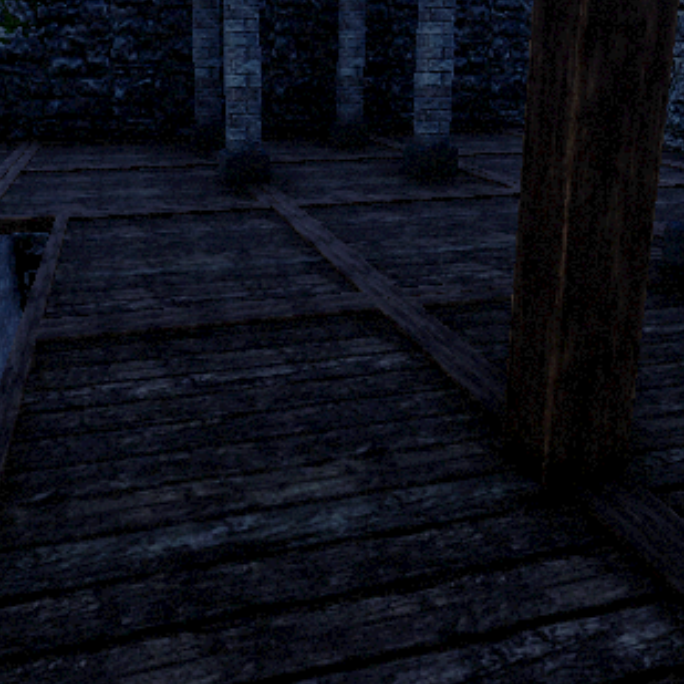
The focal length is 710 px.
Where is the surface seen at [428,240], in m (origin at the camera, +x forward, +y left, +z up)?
(5.99, -0.72, 0.89)

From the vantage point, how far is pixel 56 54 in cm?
1195

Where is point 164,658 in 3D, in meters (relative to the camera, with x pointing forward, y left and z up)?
(2.00, 0.47, -0.80)

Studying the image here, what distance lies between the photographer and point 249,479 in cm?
274

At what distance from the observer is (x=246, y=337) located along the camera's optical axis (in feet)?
13.0

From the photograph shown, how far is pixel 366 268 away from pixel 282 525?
112 inches

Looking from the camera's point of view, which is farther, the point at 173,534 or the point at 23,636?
the point at 173,534

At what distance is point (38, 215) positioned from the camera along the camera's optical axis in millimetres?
6472

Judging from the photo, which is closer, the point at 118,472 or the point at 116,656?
the point at 116,656

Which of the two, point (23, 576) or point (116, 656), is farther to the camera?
point (23, 576)

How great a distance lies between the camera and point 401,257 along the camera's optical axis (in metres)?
5.48

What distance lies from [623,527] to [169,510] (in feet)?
4.95

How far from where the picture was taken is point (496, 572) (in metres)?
2.35

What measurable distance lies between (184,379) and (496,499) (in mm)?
1570

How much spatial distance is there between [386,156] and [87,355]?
24.8 ft

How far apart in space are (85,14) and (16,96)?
77.2 inches

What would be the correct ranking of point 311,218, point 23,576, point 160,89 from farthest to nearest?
point 160,89 > point 311,218 > point 23,576

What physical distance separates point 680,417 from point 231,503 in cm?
199

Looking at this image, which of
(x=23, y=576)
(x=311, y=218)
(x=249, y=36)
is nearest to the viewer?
(x=23, y=576)

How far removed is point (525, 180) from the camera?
8.16 feet

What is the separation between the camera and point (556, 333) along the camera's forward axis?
247 centimetres

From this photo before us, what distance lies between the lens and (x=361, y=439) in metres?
3.03

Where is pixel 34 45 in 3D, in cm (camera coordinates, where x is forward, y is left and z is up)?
(1181, 561, 538)
